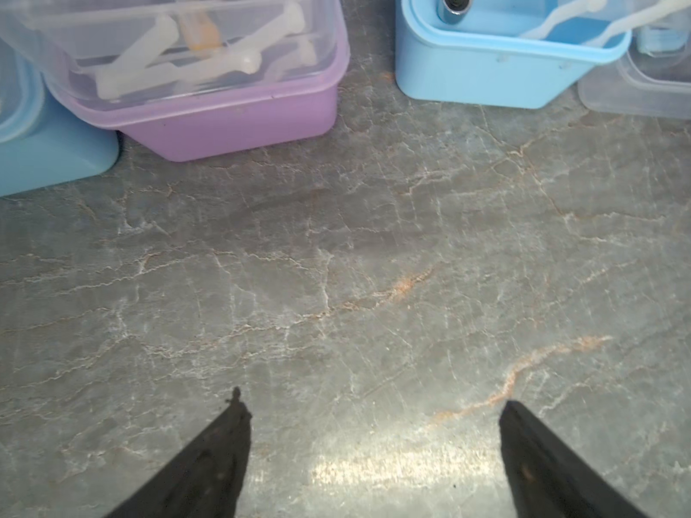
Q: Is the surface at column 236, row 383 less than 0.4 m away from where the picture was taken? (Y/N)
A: Y
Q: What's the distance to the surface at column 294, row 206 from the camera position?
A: about 0.236 m
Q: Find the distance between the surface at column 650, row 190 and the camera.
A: about 0.247 m
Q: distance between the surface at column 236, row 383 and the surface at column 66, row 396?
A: about 0.116 m
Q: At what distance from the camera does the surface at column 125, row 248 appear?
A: about 0.230 m
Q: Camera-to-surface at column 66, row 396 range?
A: about 0.221 m
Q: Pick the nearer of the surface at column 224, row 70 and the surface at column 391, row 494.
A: the surface at column 224, row 70
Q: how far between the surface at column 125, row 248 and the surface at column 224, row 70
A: about 0.150 m
